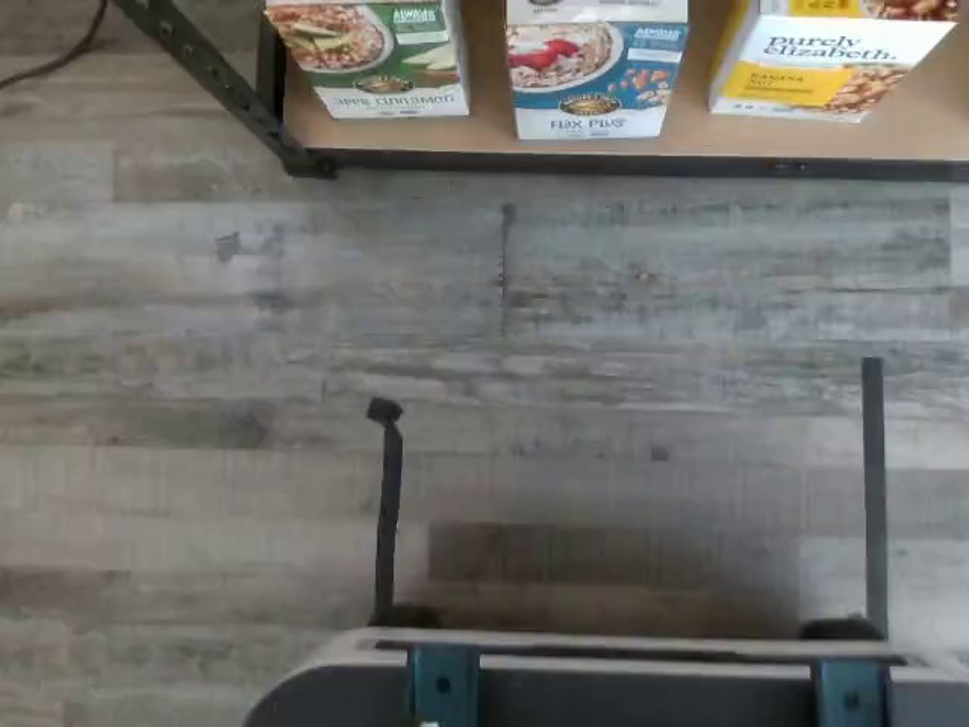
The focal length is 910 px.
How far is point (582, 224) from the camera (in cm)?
89.8
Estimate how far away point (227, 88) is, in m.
0.685
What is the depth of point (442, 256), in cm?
90.9
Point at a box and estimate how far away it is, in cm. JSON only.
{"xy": [795, 59], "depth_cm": 68.3}
